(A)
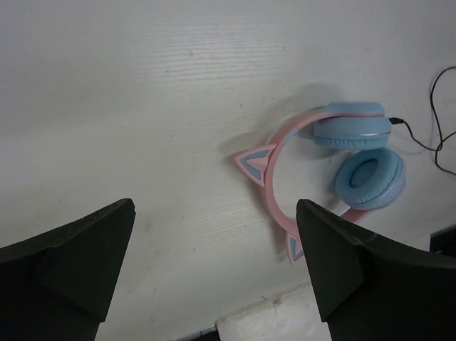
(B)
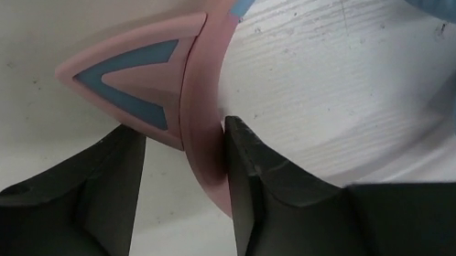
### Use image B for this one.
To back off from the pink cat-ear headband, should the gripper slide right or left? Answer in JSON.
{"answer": "right"}

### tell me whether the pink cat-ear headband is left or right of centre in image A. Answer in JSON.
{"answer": "right"}

